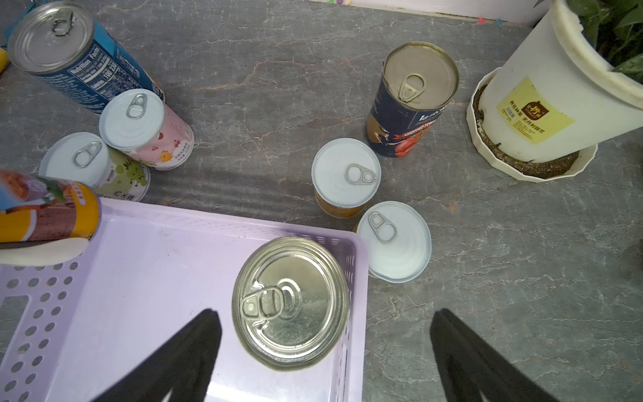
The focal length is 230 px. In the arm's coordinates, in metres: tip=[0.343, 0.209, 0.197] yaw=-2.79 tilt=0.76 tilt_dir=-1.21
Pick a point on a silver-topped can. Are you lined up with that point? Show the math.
Silver-topped can: pixel (291, 289)
Spot straight below the gripper: (324, 301)
Error right in the picture: about -0.025 m
Error up in the picture: about 0.008 m
Picture right, in the arm's axes = (cos(yaw), sin(yaw)) = (cos(-2.79), sin(-2.79)) = (-0.939, -0.344)
Picture up, in the arm's axes = (-sin(yaw), cos(yaw)) = (0.344, -0.939)
Move = error right * picture right + error up * picture up = -0.025 * (-0.939, -0.344) + 0.008 * (0.344, -0.939) = (0.026, 0.001) m
Goal = tip + move = (0.343, 0.209) + (0.026, 0.001) = (0.369, 0.210) m
Length of the move = sqrt(0.026^2 + 0.001^2) = 0.026 m
Lined up (within 0.02 m)? 0.026 >= 0.02, so no
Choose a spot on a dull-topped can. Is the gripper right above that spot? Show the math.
Dull-topped can: pixel (141, 127)
Spot straight below the gripper: (324, 301)
Error right in the picture: about -0.211 m
Error up in the picture: about 0.164 m
Picture right, in the arm's axes = (cos(yaw), sin(yaw)) = (cos(-2.79), sin(-2.79)) = (-0.939, -0.344)
Picture up, in the arm's axes = (-sin(yaw), cos(yaw)) = (0.344, -0.939)
Move = error right * picture right + error up * picture up = -0.211 * (-0.939, -0.344) + 0.164 * (0.344, -0.939) = (0.255, -0.081) m
Goal = tip + move = (0.343, 0.209) + (0.255, -0.081) = (0.598, 0.128) m
Length of the move = sqrt(0.255^2 + (-0.081)^2) = 0.268 m
Lined up (within 0.02 m)? 0.268 >= 0.02, so no
